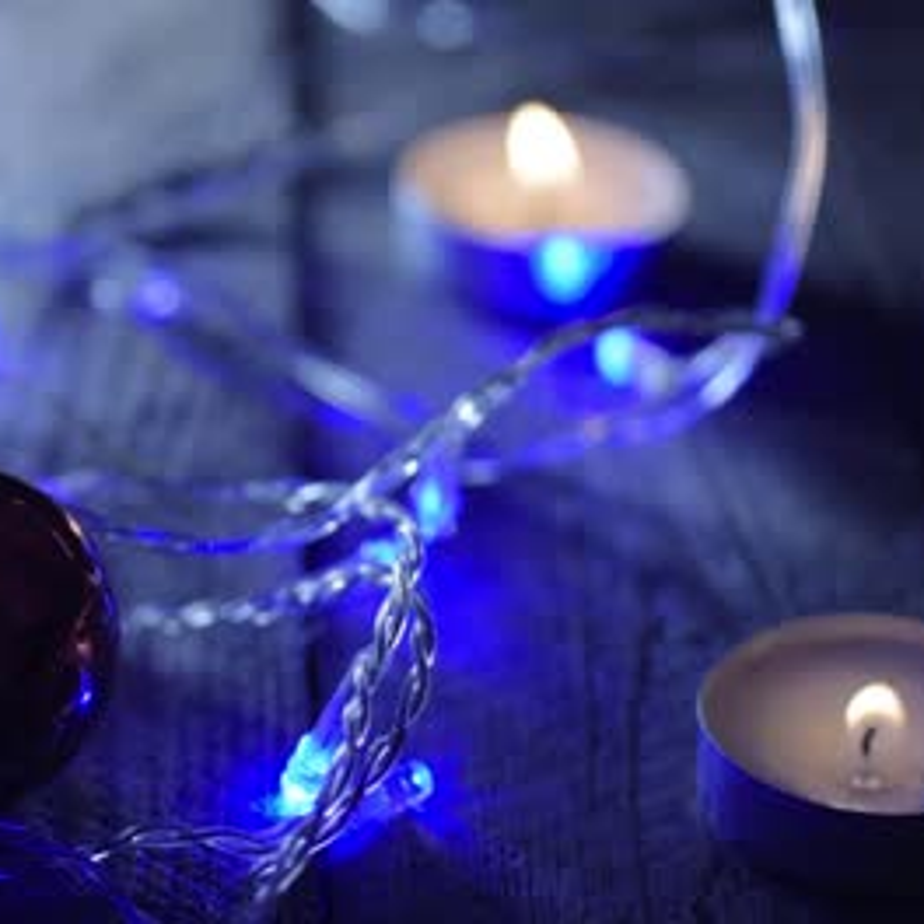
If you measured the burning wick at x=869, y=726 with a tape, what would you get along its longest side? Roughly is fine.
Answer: The longest visible dimension of the burning wick at x=869, y=726 is 0.01 m.
